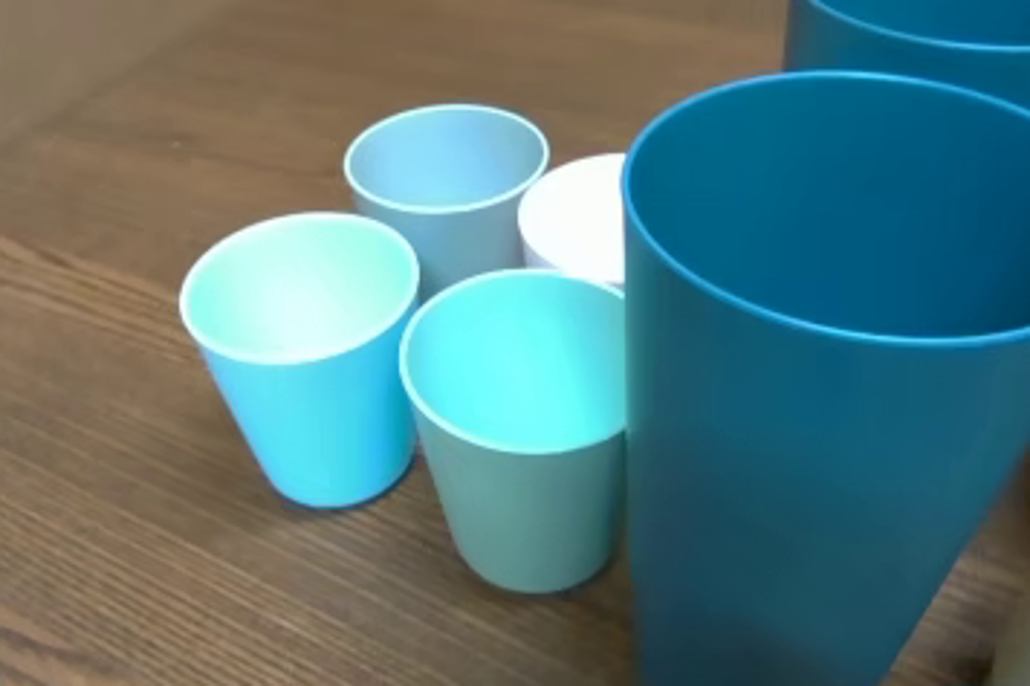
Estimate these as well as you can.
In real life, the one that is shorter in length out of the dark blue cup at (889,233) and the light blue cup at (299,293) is the light blue cup.
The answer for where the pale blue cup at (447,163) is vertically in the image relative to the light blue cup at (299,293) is up.
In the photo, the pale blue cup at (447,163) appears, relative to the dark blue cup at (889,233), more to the left.
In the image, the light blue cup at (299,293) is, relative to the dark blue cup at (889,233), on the left.
